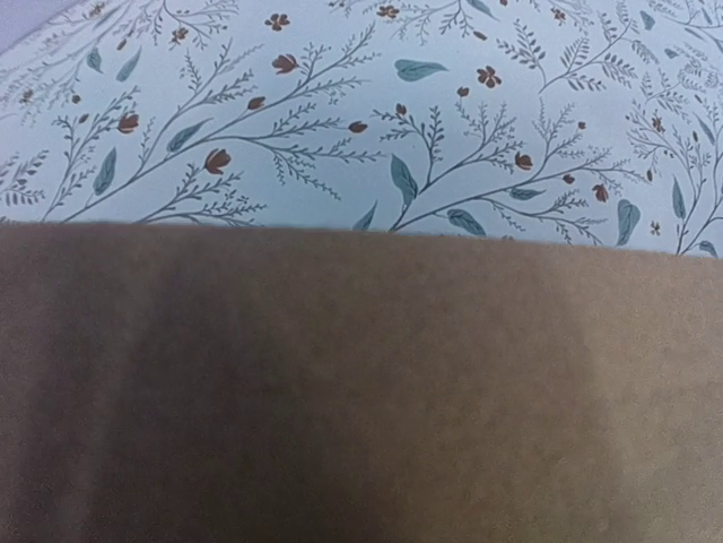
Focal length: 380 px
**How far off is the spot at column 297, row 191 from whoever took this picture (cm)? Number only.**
19.7

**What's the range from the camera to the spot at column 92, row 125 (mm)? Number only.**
203

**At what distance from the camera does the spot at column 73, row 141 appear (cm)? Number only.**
20.1

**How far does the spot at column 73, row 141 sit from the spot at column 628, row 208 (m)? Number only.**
0.365

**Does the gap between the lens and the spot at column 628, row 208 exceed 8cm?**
yes

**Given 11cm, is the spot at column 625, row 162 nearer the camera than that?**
no

